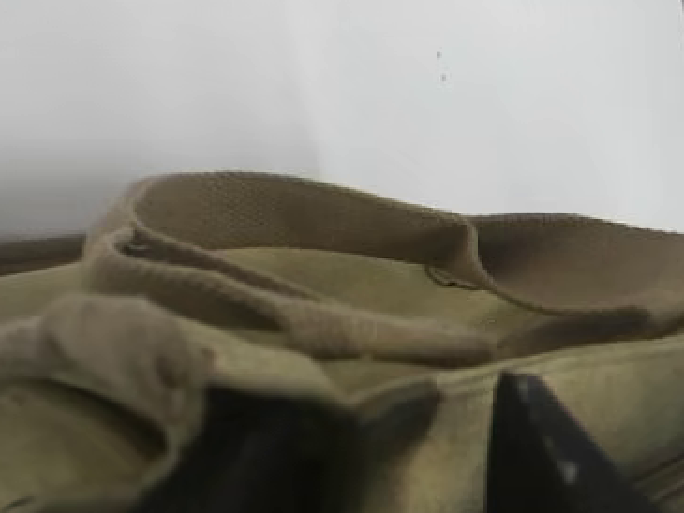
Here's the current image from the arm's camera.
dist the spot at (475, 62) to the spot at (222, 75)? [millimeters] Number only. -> 167
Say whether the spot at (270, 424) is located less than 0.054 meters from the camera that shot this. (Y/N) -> N.
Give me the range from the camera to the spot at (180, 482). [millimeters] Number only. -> 90
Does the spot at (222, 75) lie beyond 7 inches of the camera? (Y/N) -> Y.
